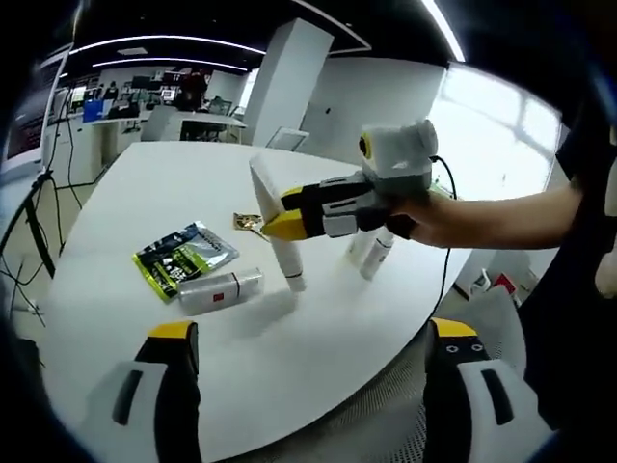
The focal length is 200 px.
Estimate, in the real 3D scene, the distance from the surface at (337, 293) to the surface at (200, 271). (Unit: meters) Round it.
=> It comes to 0.23 meters.
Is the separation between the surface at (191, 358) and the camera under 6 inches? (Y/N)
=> Y
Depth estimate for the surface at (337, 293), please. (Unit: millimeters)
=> Estimated at 336 millimeters.
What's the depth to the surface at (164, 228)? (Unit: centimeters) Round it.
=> Maybe 31 centimeters.
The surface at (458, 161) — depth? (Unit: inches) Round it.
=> The camera is 75 inches from the surface at (458, 161).
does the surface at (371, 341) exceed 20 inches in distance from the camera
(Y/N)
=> N
